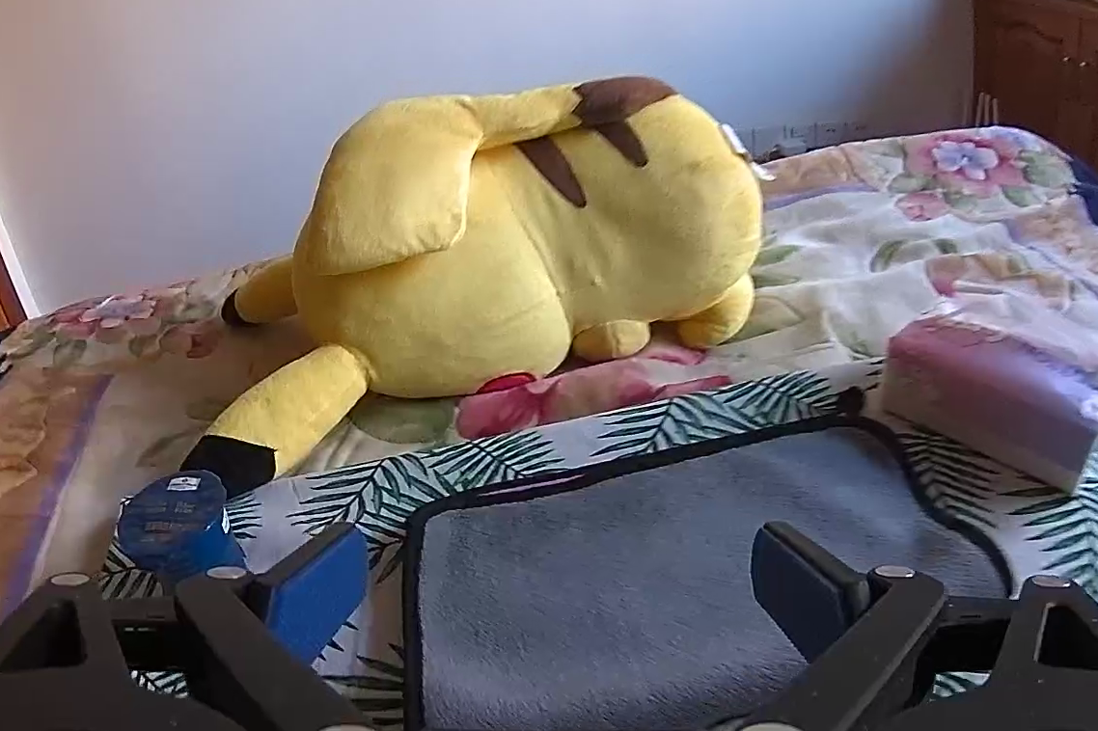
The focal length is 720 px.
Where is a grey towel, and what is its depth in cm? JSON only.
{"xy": [603, 607], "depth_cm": 33.5}
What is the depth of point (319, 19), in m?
1.284
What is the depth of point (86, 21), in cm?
115.4
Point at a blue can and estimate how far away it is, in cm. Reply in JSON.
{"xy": [174, 527], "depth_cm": 33.1}
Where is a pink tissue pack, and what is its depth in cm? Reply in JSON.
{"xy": [978, 384], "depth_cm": 38.3}
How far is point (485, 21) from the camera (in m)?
1.350
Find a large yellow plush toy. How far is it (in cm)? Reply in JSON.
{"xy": [474, 240], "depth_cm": 50.7}
